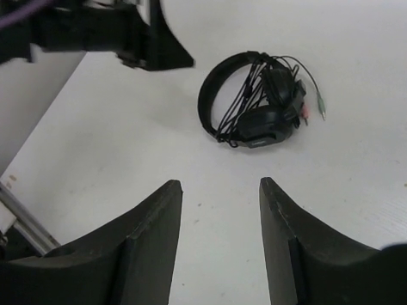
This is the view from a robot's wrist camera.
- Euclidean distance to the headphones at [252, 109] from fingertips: 374 millimeters
